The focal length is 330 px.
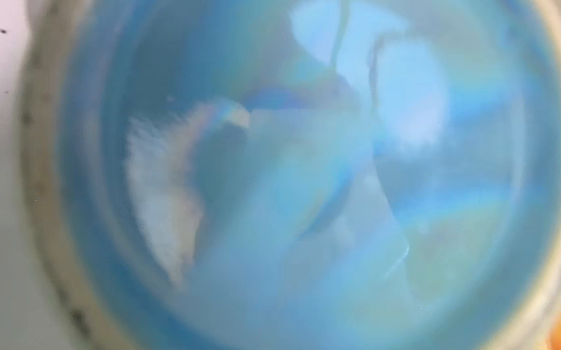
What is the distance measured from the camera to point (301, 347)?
0.104 metres

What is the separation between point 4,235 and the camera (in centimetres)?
18.1

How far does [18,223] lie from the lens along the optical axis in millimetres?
180

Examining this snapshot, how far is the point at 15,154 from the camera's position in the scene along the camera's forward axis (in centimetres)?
18.0

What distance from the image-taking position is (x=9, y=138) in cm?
18.0

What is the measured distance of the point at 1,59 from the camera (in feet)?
0.590

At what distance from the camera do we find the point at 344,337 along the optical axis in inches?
4.11

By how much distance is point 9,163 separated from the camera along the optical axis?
0.592 feet
